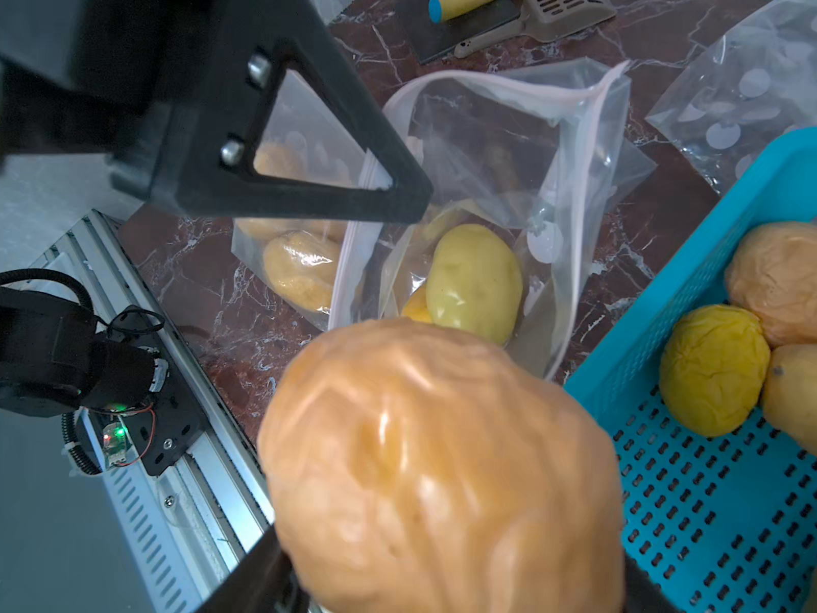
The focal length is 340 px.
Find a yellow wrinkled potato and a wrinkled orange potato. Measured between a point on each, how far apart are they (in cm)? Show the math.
Yellow wrinkled potato: pixel (299, 256), depth ≈ 30.9 cm
Wrinkled orange potato: pixel (439, 467), depth ≈ 5.5 cm
Difference in the image plane ≈ 13.8 cm
Depth difference = 30.9 - 5.5 = 25.4 cm
Total distance = √(difference in the image plane² + depth difference²) = √(13.8² + 25.4²) = 28.9 cm
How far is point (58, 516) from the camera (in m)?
0.35
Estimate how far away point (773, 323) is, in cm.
23.6
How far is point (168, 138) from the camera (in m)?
0.09
